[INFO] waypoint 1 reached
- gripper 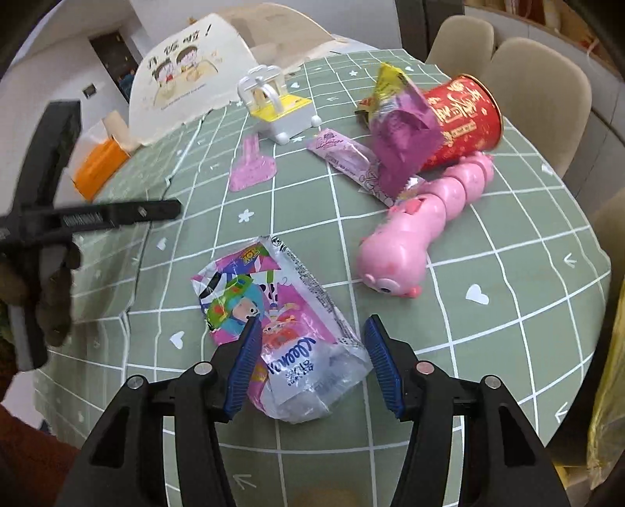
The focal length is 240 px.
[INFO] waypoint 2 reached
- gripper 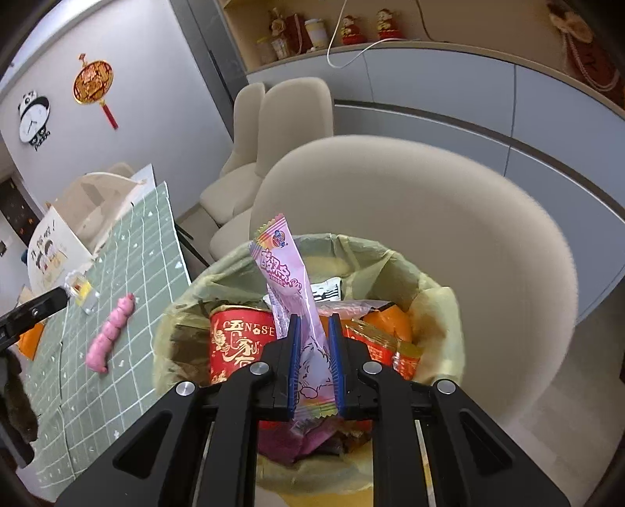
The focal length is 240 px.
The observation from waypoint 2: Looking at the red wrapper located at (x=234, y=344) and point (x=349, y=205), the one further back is point (x=349, y=205).
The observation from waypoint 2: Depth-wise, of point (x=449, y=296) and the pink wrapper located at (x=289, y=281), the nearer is the pink wrapper located at (x=289, y=281).
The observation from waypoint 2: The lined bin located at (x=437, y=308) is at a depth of 5.8 inches.
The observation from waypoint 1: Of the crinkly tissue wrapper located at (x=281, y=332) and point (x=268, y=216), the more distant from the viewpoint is point (x=268, y=216).
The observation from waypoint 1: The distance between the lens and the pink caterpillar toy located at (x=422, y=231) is 4.4 inches.
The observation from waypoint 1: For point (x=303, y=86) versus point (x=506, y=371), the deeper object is point (x=303, y=86).
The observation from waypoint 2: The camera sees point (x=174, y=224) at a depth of 16.7 inches.
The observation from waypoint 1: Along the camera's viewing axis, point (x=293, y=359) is 4.6 inches out.
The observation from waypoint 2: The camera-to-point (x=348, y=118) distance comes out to 28.3 inches.
